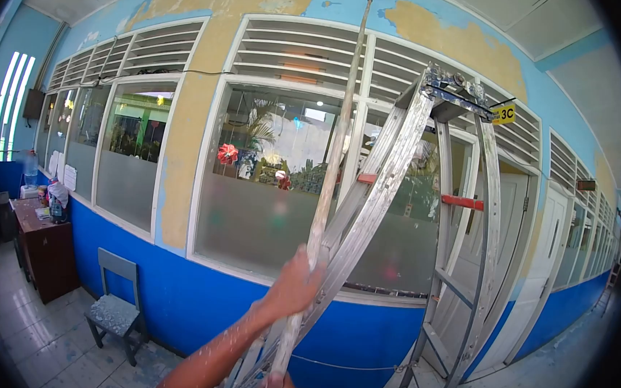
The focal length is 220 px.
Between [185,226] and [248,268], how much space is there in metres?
0.445

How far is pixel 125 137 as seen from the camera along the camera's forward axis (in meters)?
3.407

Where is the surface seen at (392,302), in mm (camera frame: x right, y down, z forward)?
(479, 631, 1124)

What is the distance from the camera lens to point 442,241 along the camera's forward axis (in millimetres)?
759

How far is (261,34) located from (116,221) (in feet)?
5.745

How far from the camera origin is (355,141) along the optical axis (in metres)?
1.080

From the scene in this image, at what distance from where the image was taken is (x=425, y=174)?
3226mm

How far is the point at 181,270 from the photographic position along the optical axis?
1.164 metres

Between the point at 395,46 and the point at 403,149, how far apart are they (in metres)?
1.046

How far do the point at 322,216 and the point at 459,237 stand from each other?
3.805 feet

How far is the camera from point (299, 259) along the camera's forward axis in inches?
13.82

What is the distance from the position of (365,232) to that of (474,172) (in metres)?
1.080

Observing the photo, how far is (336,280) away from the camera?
465 mm

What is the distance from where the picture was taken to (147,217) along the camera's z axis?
1.184 meters

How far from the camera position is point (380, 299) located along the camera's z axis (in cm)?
112.7

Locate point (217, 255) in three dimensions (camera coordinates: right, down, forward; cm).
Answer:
(-53.1, 36.1, 117.4)

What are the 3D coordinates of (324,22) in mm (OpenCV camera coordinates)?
(95, -1017, 1034)
